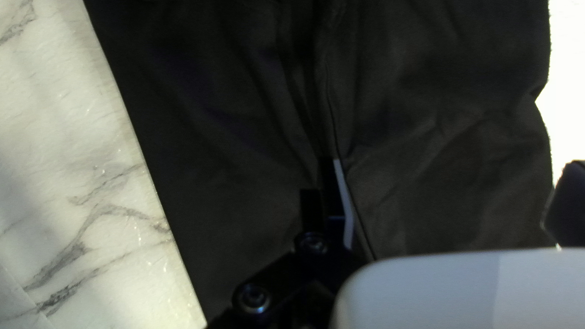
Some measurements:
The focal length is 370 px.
<question>Tell me which of the dark cloth at (x=229, y=140) and point (x=221, y=307) sits nearer to the lens.</question>
<answer>The dark cloth at (x=229, y=140)</answer>
<question>Tell me which of point (x=36, y=154) and point (x=144, y=58) sits nearer to the lens.</question>
<answer>Point (x=144, y=58)</answer>
<question>How far is point (x=85, y=137) from where the picture was taken? In mm, please. A rough figure will do.</question>
<answer>243 millimeters</answer>
<question>Where along the depth axis is point (x=248, y=166), counting from the camera? In mm, please. A rough figure will do.</question>
<answer>231 millimeters</answer>
<question>Give me the depth of point (x=354, y=97). In mm, please. A rough figure will do.</question>
<answer>215 millimeters</answer>
<question>how far apart point (x=48, y=13) and the dark cloth at (x=229, y=140)
In mm, please. A rough figure will do.</question>
<answer>126 millimeters</answer>
<question>Can you estimate how far point (x=248, y=166) is from point (x=354, y=97)? In mm, please. A rough figure will do.</question>
<answer>74 millimeters</answer>
<question>Need depth of point (x=48, y=13) from the camera. In mm, please. A rough figure will do.</question>
<answer>220 millimeters</answer>
